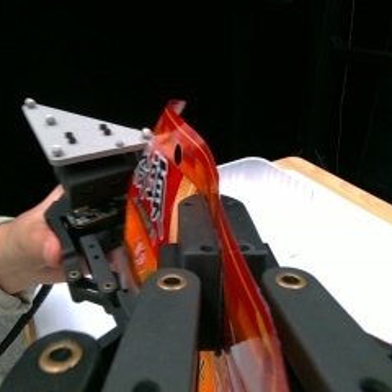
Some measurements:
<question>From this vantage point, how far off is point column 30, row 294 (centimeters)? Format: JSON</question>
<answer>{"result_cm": 30.4}</answer>
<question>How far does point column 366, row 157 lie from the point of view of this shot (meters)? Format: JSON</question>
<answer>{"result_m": 1.704}</answer>
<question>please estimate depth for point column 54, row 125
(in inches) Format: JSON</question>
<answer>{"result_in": 8.4}</answer>
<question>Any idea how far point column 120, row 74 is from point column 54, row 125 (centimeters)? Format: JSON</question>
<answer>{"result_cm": 101.1}</answer>
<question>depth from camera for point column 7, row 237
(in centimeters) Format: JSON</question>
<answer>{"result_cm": 26.3}</answer>
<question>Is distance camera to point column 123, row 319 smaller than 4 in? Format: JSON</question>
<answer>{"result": false}</answer>
